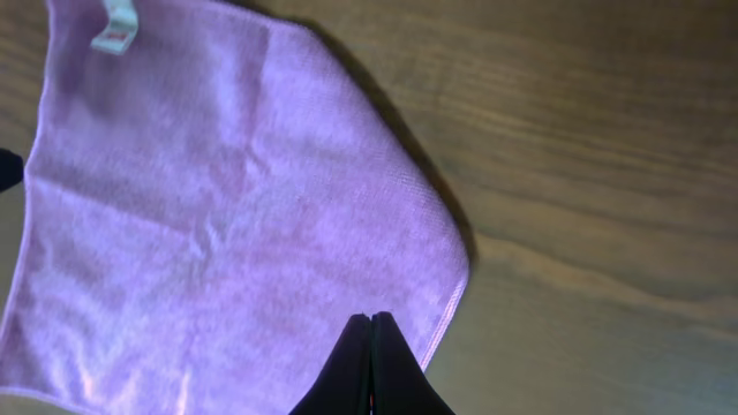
What's the distance between the spot at pixel 61,371 and the spot at pixel 98,302? (Unit: millimetres) No need to be exact.

71 mm

For my depth test, please say which of the spot at pixel 408,285 and the spot at pixel 98,302 is the farther object.

The spot at pixel 98,302

How far away does the spot at pixel 57,353 sit from the point where this was shot? (Unit: millimetres) No need to be exact.

279 mm

